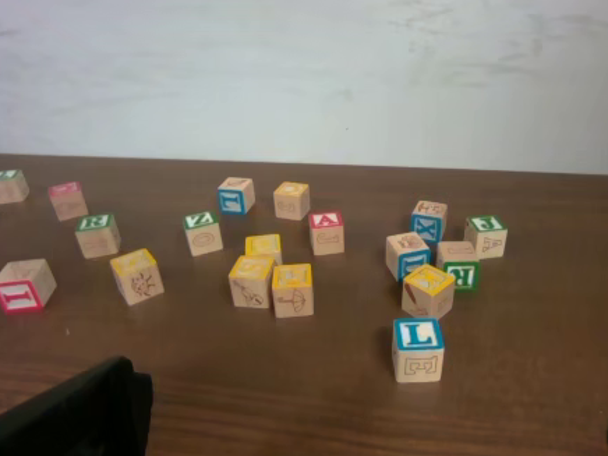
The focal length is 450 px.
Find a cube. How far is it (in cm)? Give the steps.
Pixel: (290, 282)
Edge pixels: (291, 266), (294, 316)
Size in the image = √((294 − 291)² + (316 − 266)²) = 50 px
True size ≈ 4.0 cm
Depth = focal length × true size / size in the image = 450 × 4.0 / 50 = 36.0 cm
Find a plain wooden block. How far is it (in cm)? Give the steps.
Pixel: (250, 274)
Edge pixels: (249, 306), (252, 257)
Size in the image = √((252 − 249)² + (306 − 257)²) = 49 px
True size ≈ 4.0 cm
Depth = focal length × true size / size in the image = 450 × 4.0 / 49 = 36.7 cm
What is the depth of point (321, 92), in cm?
59.1
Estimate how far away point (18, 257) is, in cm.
44.1
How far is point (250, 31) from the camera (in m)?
0.562
